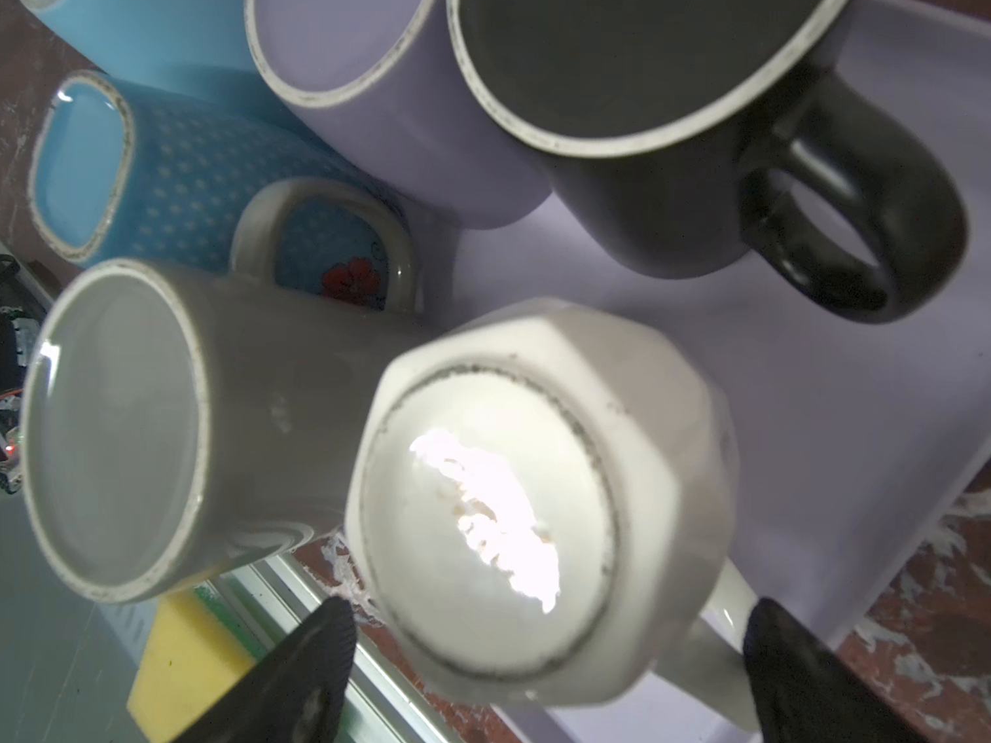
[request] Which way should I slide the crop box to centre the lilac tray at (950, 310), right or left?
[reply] right
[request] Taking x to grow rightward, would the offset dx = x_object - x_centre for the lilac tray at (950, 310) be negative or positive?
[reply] positive
